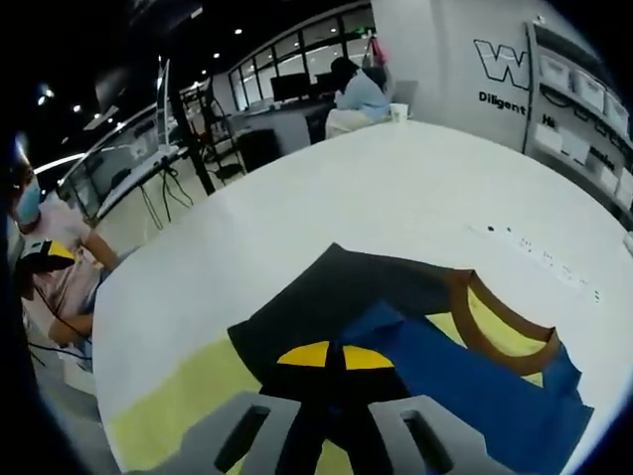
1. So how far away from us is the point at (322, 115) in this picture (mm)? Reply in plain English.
About 1738 mm from the camera.
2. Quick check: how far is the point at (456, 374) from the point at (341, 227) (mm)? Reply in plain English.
roughly 204 mm
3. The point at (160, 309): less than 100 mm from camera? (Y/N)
N
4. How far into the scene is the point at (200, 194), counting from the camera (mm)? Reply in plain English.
Depth: 2518 mm.
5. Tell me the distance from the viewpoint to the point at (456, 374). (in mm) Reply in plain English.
Depth: 103 mm.
